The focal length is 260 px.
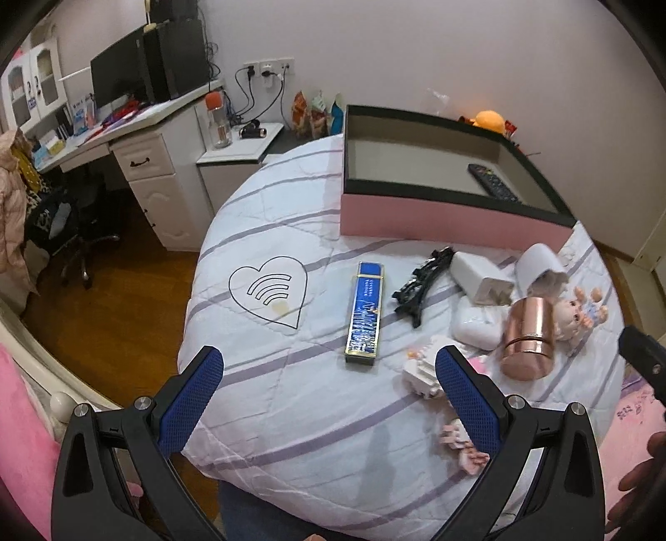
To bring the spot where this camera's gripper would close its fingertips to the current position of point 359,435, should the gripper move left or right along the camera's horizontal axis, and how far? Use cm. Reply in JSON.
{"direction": "right", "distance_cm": 2.0}

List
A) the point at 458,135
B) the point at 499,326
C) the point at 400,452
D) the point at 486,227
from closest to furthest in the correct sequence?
1. the point at 400,452
2. the point at 499,326
3. the point at 486,227
4. the point at 458,135

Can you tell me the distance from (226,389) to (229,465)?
0.180 feet

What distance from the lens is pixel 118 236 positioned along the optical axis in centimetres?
122.1

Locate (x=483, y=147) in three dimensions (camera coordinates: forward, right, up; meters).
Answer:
(0.348, 0.274, 0.222)

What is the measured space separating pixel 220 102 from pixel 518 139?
1446mm

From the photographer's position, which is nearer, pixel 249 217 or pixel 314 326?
pixel 314 326

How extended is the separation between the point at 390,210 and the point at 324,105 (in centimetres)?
103.5

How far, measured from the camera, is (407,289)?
0.616 feet

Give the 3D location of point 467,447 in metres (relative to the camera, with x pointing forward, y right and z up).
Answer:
(0.112, 0.085, -0.105)

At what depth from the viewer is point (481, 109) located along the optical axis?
0.876m

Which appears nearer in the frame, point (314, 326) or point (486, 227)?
point (314, 326)

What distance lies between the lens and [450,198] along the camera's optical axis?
0.652 feet

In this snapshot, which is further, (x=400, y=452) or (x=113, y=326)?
(x=113, y=326)

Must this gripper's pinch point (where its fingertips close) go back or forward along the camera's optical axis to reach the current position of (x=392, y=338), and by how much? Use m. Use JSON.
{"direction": "forward", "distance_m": 0.045}

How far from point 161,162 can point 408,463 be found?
107.6 cm

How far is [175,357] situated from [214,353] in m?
1.016

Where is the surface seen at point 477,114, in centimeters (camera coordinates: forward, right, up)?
(90.4, 72.7, 76.9)

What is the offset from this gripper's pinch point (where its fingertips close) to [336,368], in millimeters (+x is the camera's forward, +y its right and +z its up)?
(31, 6, -28)

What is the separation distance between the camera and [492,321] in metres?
0.164

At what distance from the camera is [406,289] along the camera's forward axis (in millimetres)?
188

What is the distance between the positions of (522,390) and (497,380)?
0.093 ft

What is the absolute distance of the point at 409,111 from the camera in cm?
33.2

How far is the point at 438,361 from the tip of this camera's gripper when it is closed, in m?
0.057

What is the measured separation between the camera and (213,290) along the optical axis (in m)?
0.199

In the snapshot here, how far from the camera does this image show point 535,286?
17.8cm

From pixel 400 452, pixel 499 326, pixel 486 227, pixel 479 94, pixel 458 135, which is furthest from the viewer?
pixel 479 94
